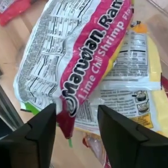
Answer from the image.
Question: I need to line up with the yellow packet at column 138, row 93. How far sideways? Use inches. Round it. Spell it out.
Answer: right by two inches

